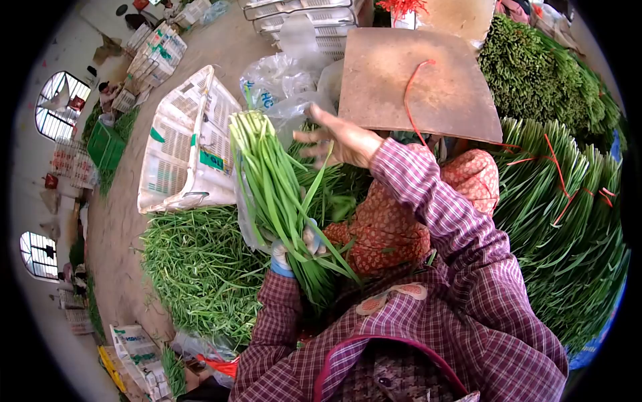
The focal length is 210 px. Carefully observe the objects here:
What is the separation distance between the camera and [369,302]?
0.28m

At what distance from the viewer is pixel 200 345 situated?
0.61 metres

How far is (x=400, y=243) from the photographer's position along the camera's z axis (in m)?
0.37

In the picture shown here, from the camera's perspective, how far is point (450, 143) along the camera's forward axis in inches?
26.77

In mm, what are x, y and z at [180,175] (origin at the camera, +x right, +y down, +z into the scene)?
(-813, -120, 960)

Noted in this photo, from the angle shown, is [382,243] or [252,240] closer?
[382,243]

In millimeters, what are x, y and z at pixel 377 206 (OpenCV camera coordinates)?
(116, 22, 423)

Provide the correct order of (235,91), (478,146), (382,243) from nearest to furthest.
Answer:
(382,243) < (478,146) < (235,91)

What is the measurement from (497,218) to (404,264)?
339 mm

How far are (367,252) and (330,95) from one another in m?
0.60

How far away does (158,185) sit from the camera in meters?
0.83

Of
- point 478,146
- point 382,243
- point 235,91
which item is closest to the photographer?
point 382,243

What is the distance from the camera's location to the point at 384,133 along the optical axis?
2.061 ft

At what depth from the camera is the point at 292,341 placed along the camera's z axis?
343 mm

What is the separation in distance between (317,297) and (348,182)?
1.363 ft

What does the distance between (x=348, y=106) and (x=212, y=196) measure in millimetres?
620

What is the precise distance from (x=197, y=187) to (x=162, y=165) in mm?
510

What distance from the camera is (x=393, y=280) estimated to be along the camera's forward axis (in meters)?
0.37

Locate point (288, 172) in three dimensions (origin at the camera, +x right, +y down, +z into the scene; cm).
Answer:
(-5.5, -3.7, 31.7)

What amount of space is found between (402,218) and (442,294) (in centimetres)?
16.6

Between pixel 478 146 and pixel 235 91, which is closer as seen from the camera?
pixel 478 146

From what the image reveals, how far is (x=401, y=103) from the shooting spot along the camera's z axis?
418 millimetres
